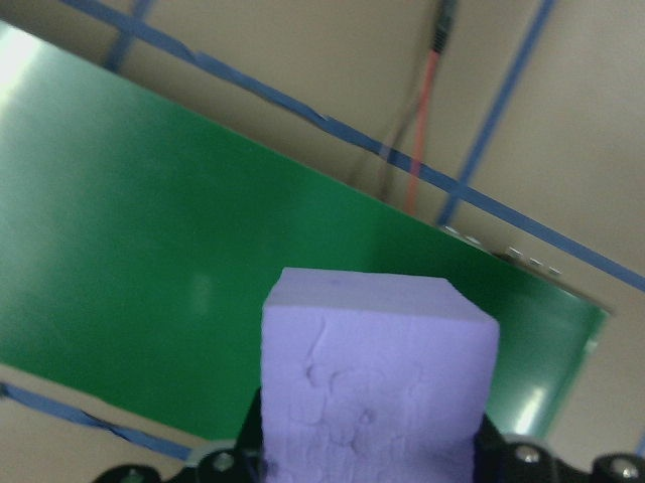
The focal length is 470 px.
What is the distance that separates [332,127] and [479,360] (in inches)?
8.25

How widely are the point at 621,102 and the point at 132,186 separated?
32.3 centimetres

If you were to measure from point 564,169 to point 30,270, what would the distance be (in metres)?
0.327

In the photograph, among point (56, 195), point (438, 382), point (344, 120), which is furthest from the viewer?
point (344, 120)

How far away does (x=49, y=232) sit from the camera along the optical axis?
0.709 feet

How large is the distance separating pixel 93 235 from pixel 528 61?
28.7 cm

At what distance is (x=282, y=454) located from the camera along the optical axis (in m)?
0.119

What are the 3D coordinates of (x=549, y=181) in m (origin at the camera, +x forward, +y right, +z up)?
(0.323, 0.154, 0.041)

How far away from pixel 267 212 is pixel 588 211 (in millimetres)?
236

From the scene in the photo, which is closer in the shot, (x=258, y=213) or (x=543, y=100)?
(x=258, y=213)

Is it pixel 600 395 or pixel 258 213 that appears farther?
pixel 600 395

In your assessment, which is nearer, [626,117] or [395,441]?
[395,441]

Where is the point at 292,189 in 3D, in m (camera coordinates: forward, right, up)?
(0.228, -0.017, 0.025)

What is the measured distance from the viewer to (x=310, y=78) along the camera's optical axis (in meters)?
0.293

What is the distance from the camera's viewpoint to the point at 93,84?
21.2 centimetres

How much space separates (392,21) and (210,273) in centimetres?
20.1

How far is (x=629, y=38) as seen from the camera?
1.051ft

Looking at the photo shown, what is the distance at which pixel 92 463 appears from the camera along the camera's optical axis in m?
0.303

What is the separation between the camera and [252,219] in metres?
0.228

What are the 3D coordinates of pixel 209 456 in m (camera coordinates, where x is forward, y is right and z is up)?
(0.111, -0.028, -0.051)

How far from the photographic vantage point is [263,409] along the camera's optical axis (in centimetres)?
12.0

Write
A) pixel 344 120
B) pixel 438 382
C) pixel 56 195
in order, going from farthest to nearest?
pixel 344 120 > pixel 56 195 > pixel 438 382

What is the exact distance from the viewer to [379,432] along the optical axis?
123 mm
